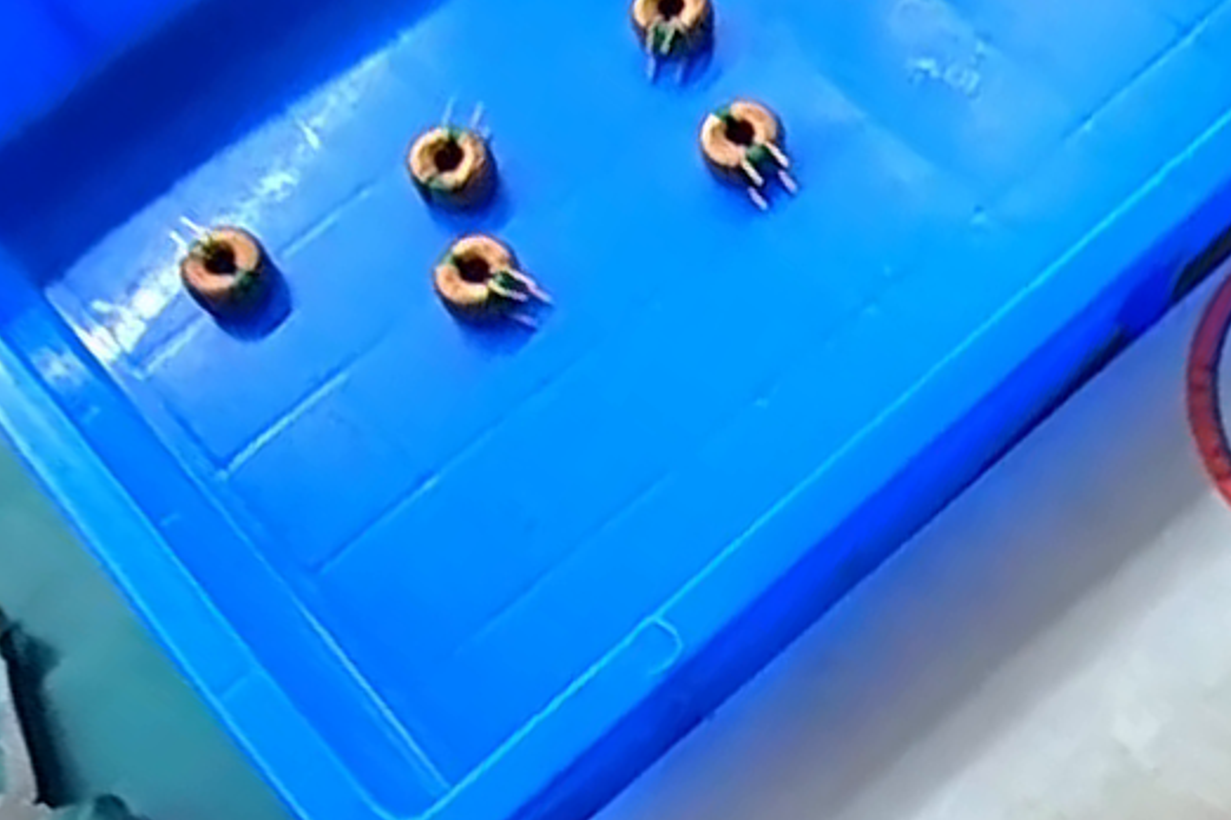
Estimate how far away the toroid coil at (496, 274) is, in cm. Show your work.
Edge pixels: (433, 289), (543, 290)
Actual span ≈ 2.9 cm
Span in the image = √((543 − 433)² + (290 − 289)²) = 110 px
Focal length ≈ 1610 px
Distance from the camera = focal length × actual span / span in the image = 1610 × 2.9 / 110 = 42.4 cm
